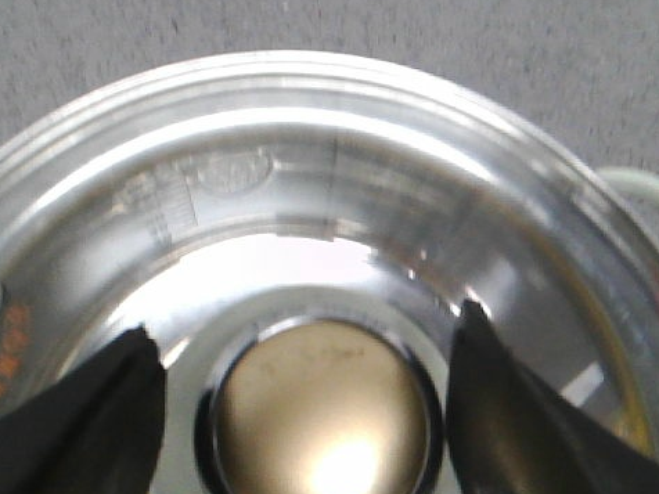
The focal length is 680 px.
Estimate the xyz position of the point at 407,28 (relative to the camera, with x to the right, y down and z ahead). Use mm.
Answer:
(47, -133, 410)

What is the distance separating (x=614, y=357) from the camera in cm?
20.9

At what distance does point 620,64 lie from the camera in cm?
41.0

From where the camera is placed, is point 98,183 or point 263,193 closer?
point 98,183

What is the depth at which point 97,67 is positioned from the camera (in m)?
0.383

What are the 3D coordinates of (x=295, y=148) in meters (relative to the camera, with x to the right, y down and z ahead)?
(-0.012, -0.033, 0.229)

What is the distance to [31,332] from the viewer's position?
0.680 feet

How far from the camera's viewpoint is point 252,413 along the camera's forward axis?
12.3 centimetres

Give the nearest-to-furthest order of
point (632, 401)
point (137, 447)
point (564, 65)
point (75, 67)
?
point (137, 447) < point (632, 401) < point (75, 67) < point (564, 65)

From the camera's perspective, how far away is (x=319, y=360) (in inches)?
4.97

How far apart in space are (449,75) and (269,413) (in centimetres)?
31.7

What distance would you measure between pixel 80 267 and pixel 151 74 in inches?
2.57

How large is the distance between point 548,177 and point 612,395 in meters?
0.069

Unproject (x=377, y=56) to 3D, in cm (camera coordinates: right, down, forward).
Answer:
(2.8, -11.4, 40.1)

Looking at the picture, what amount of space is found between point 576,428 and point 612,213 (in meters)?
0.139

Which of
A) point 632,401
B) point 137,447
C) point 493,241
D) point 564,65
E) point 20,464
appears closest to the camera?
point 20,464

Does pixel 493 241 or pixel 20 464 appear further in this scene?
pixel 493 241

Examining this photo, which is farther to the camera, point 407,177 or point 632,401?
point 407,177

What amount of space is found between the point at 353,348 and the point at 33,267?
12.2 cm

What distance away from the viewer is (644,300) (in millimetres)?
203

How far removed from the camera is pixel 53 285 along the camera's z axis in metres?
0.210

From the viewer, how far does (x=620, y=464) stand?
7.9 cm

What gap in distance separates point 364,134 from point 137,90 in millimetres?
74
